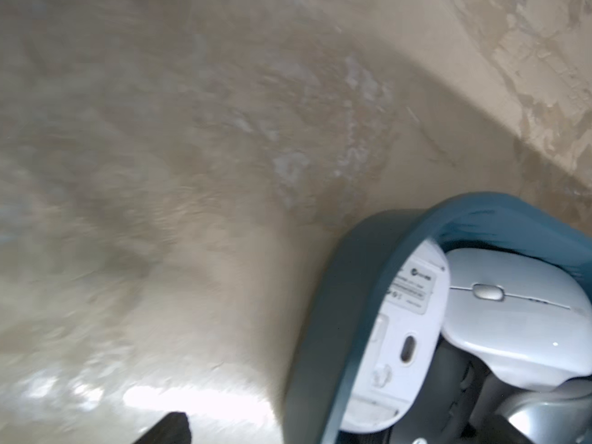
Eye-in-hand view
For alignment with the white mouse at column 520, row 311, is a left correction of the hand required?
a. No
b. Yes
a

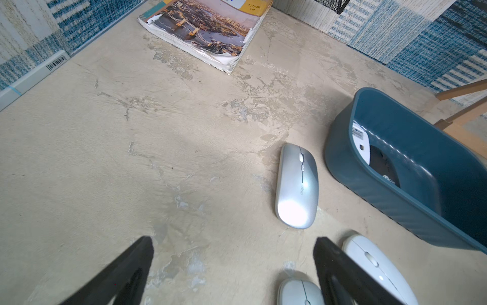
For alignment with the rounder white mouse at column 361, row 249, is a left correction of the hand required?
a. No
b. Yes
a

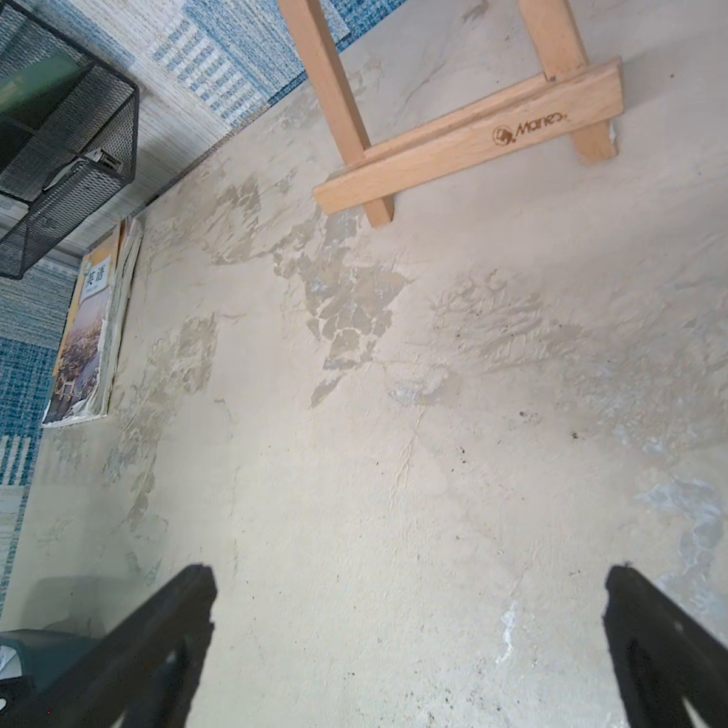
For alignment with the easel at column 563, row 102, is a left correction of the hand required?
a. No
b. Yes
a

